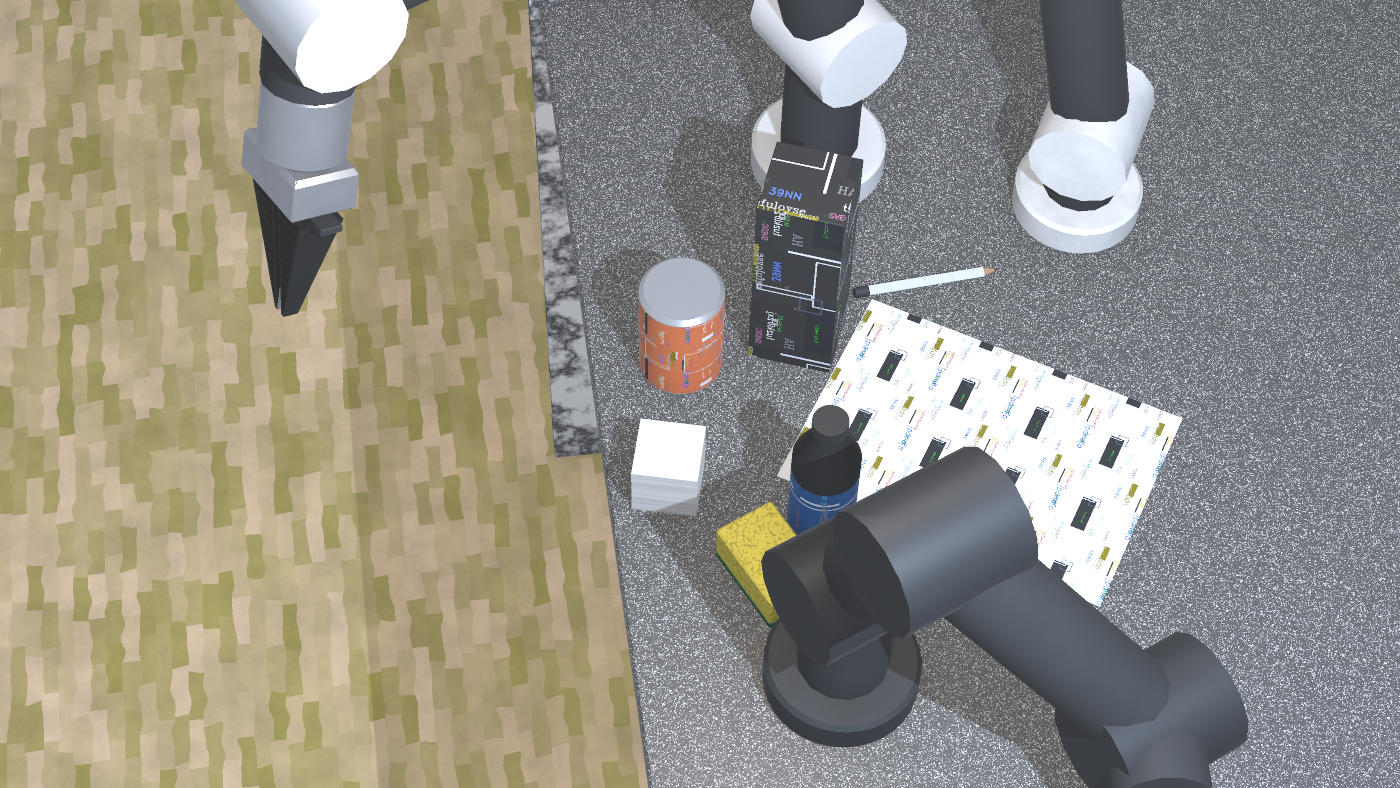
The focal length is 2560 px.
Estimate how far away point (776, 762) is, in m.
2.059
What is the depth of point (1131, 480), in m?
2.214
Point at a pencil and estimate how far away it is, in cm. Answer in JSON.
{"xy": [921, 282], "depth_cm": 231.9}
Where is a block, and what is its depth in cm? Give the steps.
Pixel: (668, 467)
Edge pixels: (662, 512), (673, 422)
Span in the image = √((673 - 662)² + (512 - 422)²) = 91 px
Physical span ≈ 7.8 cm
Distance = focal length × physical span / span in the image = 2560 × 7.8 / 91 = 219.4 cm
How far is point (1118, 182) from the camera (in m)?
2.260
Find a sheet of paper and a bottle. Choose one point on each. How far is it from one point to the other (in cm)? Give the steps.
Sheet of paper: at (1016, 417), depth ≈ 224.9 cm
Bottle: at (823, 470), depth ≈ 206.0 cm
Difference across the image ≈ 18.3 cm
Depth difference = 224.9 - 206.0 = 18.9 cm
Total distance = √(difference across the image² + depth difference²) = √(18.3² + 18.9²) = 26.3 cm
